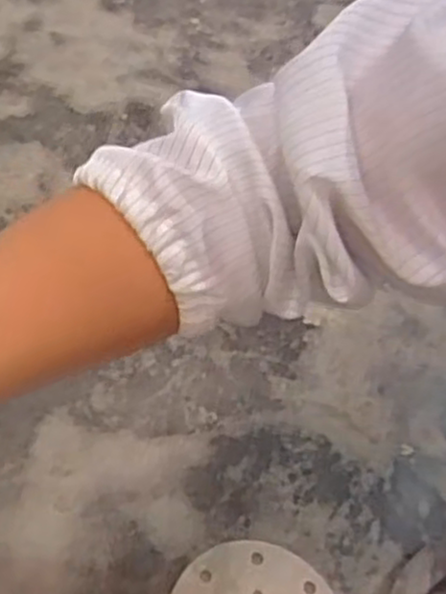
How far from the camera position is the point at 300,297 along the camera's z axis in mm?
359

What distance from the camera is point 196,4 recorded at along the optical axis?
1.06 metres

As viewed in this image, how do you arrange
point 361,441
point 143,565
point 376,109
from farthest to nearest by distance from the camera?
point 361,441, point 143,565, point 376,109

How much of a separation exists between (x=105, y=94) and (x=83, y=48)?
0.303 feet

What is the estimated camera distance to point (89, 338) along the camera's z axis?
0.32m

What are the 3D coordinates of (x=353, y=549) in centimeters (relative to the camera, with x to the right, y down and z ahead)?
(10.5, 20.9, 68.5)

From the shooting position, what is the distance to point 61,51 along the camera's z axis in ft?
3.21

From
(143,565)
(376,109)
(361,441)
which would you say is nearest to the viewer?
(376,109)

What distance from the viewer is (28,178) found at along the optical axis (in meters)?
0.85

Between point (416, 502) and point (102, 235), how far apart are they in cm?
49.4

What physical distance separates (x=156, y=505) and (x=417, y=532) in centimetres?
22.5

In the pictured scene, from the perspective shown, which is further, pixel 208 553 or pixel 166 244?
pixel 208 553

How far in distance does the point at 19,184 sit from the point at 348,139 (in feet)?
2.05

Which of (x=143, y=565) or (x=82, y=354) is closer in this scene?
(x=82, y=354)

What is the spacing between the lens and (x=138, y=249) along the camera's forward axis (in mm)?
321

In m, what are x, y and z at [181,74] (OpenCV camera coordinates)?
(-0.056, -0.304, 0.977)

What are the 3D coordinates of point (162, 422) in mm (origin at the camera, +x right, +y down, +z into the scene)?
(-60, 115, 714)

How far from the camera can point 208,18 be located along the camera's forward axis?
3.422 ft

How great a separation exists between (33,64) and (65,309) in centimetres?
73.9

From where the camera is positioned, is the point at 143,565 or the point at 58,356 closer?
the point at 58,356

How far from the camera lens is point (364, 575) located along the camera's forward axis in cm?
67.6

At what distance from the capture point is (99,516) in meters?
0.67

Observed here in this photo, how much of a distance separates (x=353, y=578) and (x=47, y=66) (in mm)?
704
